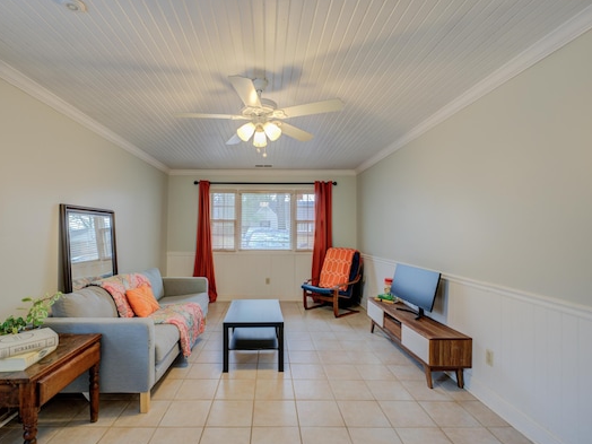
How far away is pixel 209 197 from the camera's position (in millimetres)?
5239

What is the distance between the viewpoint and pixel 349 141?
150 inches

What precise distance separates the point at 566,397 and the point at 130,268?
4322 millimetres

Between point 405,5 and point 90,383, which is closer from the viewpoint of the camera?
point 405,5

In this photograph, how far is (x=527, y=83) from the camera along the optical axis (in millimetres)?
2009

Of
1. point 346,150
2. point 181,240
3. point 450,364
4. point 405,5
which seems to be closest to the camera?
point 405,5

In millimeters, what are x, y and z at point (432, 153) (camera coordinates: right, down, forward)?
(1397, -719, 3092)

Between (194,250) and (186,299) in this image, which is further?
(194,250)

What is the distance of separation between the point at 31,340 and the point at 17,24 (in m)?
1.79

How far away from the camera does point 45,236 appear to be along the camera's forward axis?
225cm

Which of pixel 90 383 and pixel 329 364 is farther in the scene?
pixel 329 364

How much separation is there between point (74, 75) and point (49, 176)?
0.89m

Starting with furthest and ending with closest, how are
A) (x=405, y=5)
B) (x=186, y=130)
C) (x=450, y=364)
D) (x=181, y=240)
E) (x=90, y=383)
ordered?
(x=181, y=240) → (x=186, y=130) → (x=450, y=364) → (x=90, y=383) → (x=405, y=5)

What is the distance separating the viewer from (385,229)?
4.26 m

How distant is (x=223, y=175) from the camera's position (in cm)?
529

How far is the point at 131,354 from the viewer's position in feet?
6.49

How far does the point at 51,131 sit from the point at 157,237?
2.67 meters

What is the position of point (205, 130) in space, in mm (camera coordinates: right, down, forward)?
(-1070, -1063, 3223)

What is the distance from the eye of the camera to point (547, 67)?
1.88 m

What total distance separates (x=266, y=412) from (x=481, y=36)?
9.34 feet

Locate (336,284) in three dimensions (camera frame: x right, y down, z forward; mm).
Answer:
(641, 1036, 4838)

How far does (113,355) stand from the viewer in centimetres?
196

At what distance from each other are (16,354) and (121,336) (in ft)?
2.01
